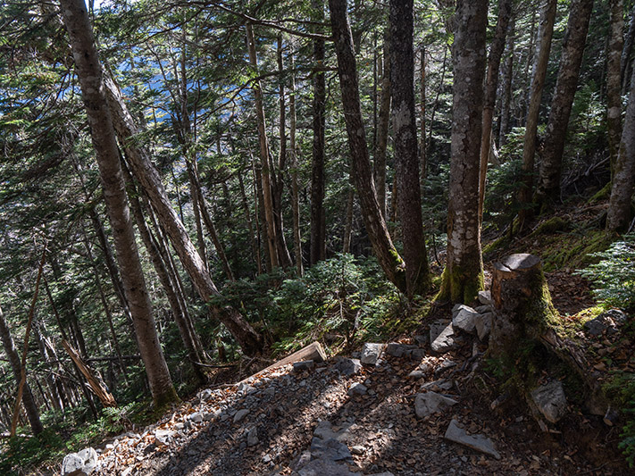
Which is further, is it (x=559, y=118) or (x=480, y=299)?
(x=559, y=118)

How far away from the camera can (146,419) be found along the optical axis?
20.4ft

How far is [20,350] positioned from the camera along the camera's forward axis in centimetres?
2028

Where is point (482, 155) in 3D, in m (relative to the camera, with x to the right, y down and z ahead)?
(2.73, -1.36, 5.76)

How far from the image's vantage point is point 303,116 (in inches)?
562

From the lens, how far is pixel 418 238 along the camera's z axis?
554cm

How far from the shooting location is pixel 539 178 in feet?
25.9

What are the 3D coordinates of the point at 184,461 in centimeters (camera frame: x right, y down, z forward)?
(-170, 284, 426)

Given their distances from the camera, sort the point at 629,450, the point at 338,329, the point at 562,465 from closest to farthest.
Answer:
the point at 629,450 < the point at 562,465 < the point at 338,329

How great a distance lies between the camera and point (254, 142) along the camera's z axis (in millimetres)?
11514

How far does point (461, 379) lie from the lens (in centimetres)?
398

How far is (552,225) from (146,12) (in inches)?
330

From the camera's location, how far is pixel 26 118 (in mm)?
5937

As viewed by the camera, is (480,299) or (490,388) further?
(480,299)

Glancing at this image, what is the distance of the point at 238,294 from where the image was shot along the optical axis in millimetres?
7936

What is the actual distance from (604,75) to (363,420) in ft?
60.4

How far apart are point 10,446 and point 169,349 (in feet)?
22.5

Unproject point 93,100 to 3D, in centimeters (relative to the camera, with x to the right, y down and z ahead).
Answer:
(-280, -172, 414)

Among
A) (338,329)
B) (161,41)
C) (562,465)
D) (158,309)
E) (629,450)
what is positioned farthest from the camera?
(158,309)

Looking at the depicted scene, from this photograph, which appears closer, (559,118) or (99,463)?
(99,463)

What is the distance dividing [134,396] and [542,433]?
12995 millimetres

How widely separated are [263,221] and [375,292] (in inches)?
314

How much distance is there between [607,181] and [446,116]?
43.8 feet
